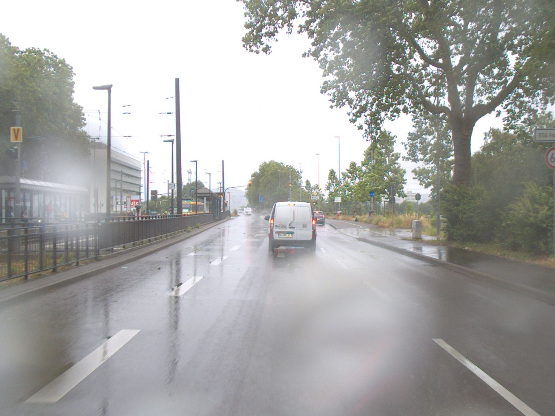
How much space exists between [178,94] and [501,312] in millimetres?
29143

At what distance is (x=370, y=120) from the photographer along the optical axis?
31.3 metres

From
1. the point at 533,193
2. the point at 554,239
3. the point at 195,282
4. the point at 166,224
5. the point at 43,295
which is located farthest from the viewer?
the point at 166,224

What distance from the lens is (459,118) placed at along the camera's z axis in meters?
24.9

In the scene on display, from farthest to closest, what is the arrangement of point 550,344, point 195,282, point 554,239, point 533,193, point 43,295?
point 533,193
point 554,239
point 195,282
point 43,295
point 550,344

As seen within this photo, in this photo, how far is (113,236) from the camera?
1719 cm

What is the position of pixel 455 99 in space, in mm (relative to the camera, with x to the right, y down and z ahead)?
(7487, -4350, 24968)

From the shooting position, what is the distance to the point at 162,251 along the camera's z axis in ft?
68.3

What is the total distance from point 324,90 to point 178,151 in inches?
392

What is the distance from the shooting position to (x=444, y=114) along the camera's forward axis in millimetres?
29056

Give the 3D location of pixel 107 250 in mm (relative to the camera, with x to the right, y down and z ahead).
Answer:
(-4858, 1159, 17320)

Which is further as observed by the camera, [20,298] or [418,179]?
[418,179]

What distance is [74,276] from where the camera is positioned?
12.3 metres

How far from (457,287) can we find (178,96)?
26.5m

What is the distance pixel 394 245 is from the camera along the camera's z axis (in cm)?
2476

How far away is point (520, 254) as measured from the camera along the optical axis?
698 inches

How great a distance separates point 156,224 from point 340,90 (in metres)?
12.8

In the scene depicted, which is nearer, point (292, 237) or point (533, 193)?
point (533, 193)

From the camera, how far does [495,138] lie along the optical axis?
1632 centimetres

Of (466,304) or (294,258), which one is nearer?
(466,304)

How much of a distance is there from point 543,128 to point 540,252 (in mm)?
3477

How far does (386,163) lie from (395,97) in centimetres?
2413

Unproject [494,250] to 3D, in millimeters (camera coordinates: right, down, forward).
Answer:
(7248, 1350, 19693)
